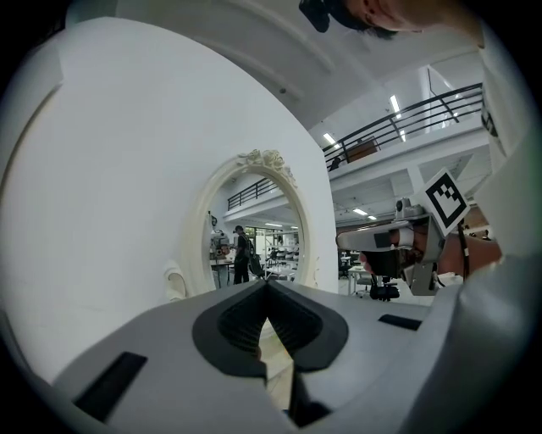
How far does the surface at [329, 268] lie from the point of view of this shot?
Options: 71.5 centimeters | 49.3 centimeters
71.5 centimeters

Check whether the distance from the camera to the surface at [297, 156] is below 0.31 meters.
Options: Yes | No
No

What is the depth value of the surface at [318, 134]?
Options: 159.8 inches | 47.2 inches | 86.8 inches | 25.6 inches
159.8 inches

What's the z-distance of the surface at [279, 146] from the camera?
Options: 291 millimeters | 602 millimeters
602 millimeters

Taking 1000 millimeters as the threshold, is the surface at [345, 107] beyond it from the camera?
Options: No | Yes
Yes

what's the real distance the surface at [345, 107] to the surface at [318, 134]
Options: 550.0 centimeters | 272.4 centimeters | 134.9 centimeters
134.9 centimeters

